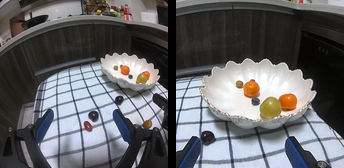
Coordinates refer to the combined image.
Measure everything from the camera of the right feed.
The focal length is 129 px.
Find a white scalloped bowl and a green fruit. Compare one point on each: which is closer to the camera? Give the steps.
White scalloped bowl: pixel (220, 100), depth: about 33.3 cm
Green fruit: pixel (270, 107), depth: about 26.2 cm
Depths: 26.2 < 33.3
Answer: green fruit
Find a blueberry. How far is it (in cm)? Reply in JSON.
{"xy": [255, 101], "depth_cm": 32.3}
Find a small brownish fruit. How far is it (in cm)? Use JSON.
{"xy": [239, 83], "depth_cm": 38.9}
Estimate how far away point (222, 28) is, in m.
0.587
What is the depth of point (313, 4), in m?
0.424
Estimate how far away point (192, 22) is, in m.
0.529
